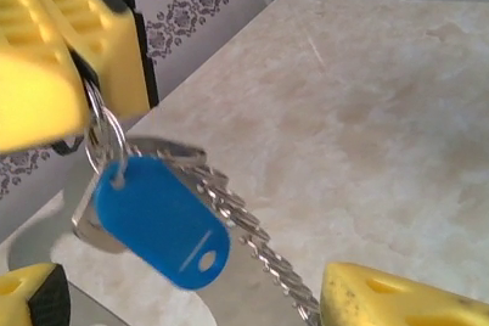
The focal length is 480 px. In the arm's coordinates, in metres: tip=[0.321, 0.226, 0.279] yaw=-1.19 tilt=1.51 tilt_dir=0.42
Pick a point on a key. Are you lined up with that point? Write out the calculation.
Key: at (161, 224)
Spot straight below the gripper: below the image
Offset right in the image ≈ -0.017 m
Offset up in the image ≈ 0.036 m
Image right, in the arm's axes = (cos(yaw), sin(yaw)) = (cos(-1.19), sin(-1.19)) = (0.372, -0.928)
Image up, in the arm's axes = (-sin(yaw), cos(yaw)) = (0.928, 0.372)
Move = offset right × image right + offset up × image up = -0.017 × (0.372, -0.928) + 0.036 × (0.928, 0.372) = (0.027, 0.029) m
Goal = tip + move = (0.321, 0.226) + (0.027, 0.029) = (0.348, 0.255) m
Length of the move = √(0.027² + 0.029²) = 0.040 m
Lined up (within 0.02 m)? 0.040 ≥ 0.02, so no
